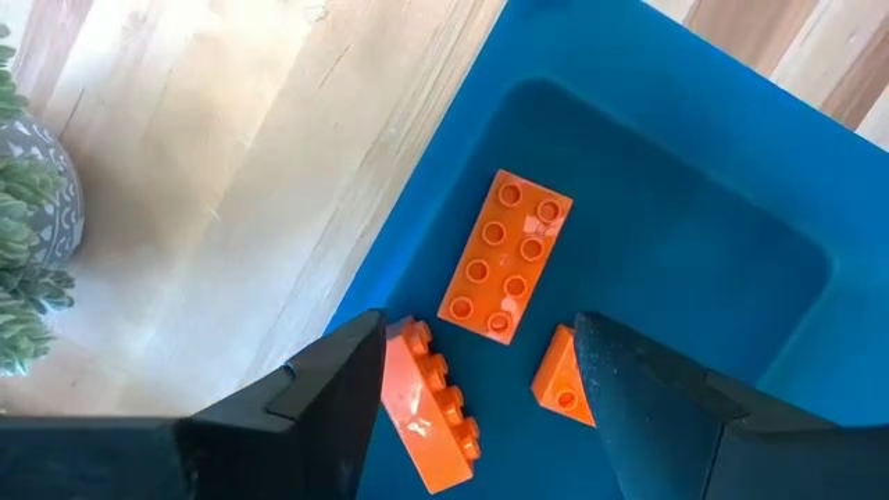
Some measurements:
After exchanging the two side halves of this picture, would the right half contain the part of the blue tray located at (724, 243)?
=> no
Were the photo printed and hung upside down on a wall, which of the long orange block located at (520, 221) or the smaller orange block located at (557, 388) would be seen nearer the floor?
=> the long orange block
